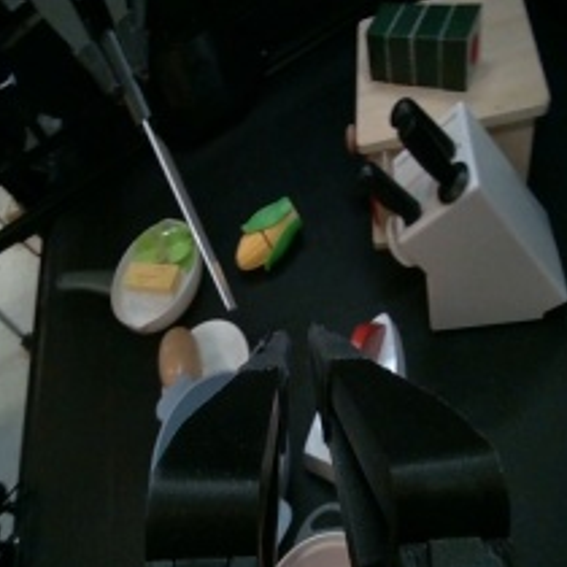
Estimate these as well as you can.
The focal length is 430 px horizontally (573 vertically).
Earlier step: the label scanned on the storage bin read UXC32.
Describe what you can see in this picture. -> Your black gripper fingers reach over a dark table holding a white knife block with black-handled knives, a toy ear of corn, a small pan with toy food in it, a wooden stand with a green striped box on it, and a few other items.
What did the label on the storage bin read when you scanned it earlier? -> The storage bin's label read UXC32.
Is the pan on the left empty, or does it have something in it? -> The pan has something in it, including a yellow block-like piece and a light green item.
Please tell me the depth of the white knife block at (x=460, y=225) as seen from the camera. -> 29.4 cm from the camera.
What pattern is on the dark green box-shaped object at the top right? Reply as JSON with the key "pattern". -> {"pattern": "light stripes"}
